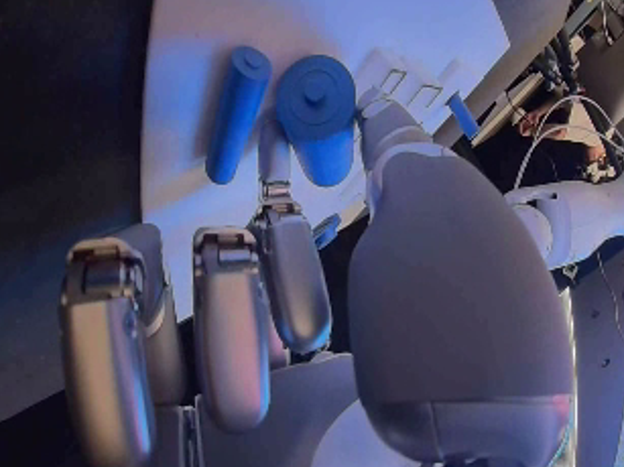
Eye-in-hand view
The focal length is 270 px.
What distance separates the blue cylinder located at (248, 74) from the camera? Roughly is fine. The camera is 8 cm from the blue cylinder located at (248, 74).
